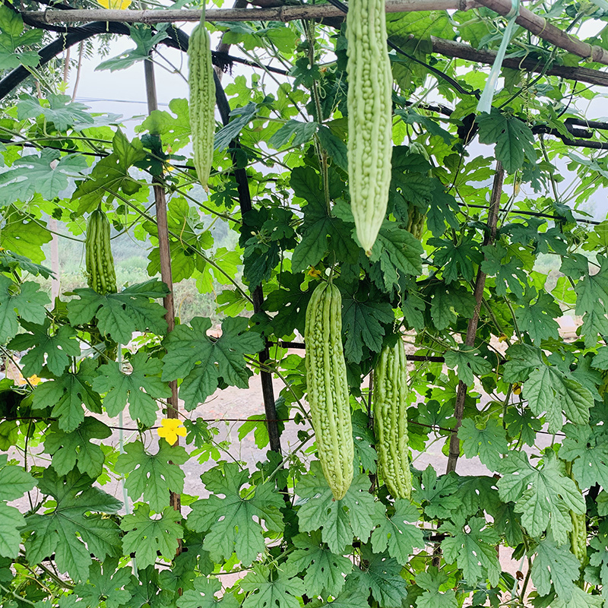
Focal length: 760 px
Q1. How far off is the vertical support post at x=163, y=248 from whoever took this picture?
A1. 120.2cm from the camera.

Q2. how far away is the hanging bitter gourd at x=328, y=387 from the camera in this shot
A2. That's 106.2cm.

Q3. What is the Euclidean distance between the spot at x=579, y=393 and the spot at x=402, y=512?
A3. The distance is about 34.3cm.

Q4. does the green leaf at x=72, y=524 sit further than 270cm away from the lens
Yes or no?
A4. no

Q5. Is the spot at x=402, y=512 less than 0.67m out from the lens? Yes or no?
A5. no

